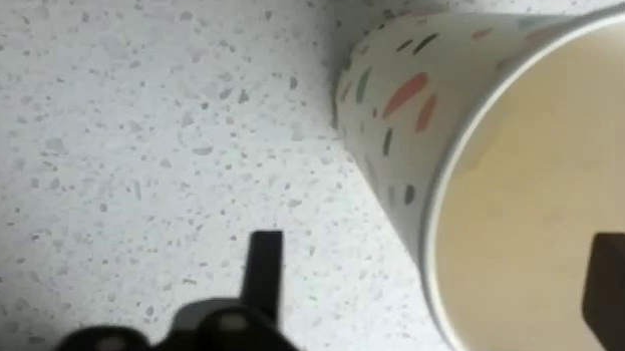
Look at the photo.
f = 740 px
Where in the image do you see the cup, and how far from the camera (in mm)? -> <554, 174>, 224 mm
